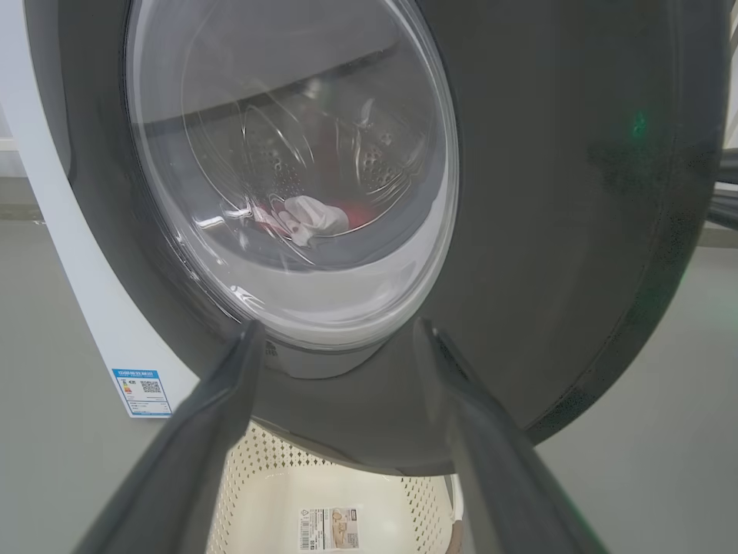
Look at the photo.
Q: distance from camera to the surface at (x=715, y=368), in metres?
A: 0.867 metres or so.
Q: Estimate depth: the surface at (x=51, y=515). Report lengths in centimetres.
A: Somewhere near 46.5 centimetres.
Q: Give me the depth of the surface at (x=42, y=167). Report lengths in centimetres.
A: About 36.5 centimetres from the camera.
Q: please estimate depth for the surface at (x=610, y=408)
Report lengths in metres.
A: Maybe 0.736 metres.
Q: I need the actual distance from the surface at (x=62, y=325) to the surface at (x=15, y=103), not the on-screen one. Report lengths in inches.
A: Close to 25.7 inches.
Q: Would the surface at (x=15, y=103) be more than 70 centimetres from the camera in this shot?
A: no
